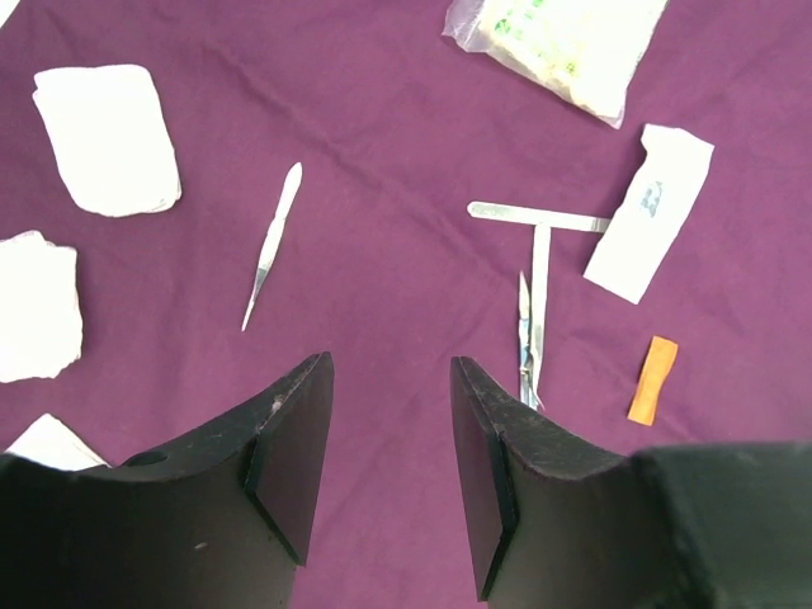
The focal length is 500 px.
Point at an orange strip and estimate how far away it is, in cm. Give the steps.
Position in the image: (654, 378)
Edge pixels: (638, 423), (666, 339)
Size in the image = √((666 − 638)² + (423 − 339)²) = 89 px
Actual size ≈ 6.1 cm
Depth = focal length × actual size ÷ size in the image = 500 × 6.1 ÷ 89 = 34.3 cm
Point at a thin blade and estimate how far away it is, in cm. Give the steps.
Position in the image: (273, 248)
Edge pixels: (242, 330), (298, 163)
Size in the image = √((298 − 242)² + (330 − 163)²) = 176 px
Actual size ≈ 10.1 cm
Depth = focal length × actual size ÷ size in the image = 500 × 10.1 ÷ 176 = 28.7 cm
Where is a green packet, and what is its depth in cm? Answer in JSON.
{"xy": [571, 38], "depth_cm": 26.6}
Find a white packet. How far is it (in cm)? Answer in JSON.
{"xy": [647, 216], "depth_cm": 31.7}
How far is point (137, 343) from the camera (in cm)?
28.1
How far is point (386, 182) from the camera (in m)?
0.291
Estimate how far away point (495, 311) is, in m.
0.315
